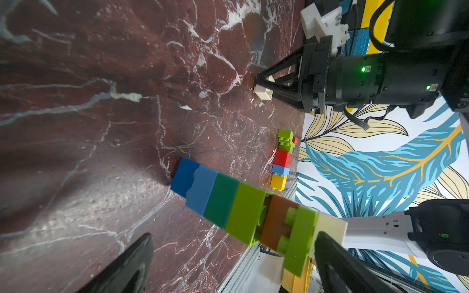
If something moved straight from the lens to each object at the same pace, which trip, to the green brick at [223, 190] or the cream lego brick at [264, 93], would be quicker?
The green brick
Subtracting the camera distance of the green brick at [223, 190] from that of the cream lego brick at [264, 93], is the result positive or negative?
Positive
Sorting by position in the frame with the lowest in the image listed first, which of the cream lego brick at [264, 93] or the green brick at [223, 190] comes first?
The green brick
